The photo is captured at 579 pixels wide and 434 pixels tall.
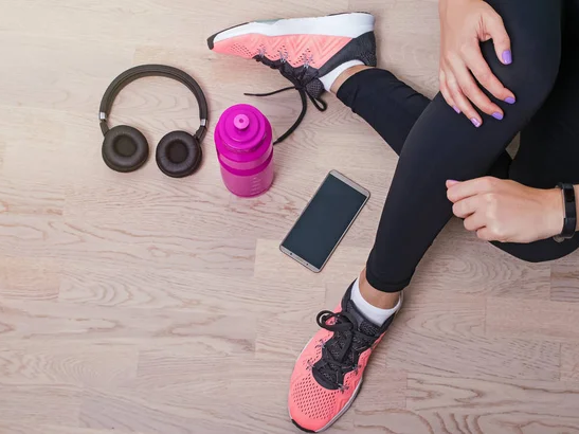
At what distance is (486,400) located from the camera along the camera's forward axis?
1.03 meters

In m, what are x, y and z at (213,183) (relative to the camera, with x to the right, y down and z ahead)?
(-0.14, -0.06, 1.09)

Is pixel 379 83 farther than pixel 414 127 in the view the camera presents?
Yes

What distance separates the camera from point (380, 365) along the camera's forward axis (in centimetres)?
104

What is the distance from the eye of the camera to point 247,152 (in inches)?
34.9

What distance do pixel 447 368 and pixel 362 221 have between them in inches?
11.9

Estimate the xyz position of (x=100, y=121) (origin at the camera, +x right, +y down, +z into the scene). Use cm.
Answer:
(-35, -18, 109)

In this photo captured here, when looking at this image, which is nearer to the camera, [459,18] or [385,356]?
[459,18]

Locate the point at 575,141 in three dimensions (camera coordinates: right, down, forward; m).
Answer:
(0.40, -0.11, 0.82)

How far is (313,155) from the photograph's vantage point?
110cm

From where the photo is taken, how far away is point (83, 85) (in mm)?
1119

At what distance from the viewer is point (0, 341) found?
1039 mm

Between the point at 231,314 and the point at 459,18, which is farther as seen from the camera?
the point at 231,314

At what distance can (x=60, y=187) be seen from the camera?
1088 mm

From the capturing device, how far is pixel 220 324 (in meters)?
1.05

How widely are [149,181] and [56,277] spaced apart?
242 millimetres

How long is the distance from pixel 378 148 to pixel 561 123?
13.9 inches

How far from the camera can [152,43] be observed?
3.72 feet

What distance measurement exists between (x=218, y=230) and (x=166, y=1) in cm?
47

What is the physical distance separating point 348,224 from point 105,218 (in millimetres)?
450

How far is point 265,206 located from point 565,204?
1.73ft
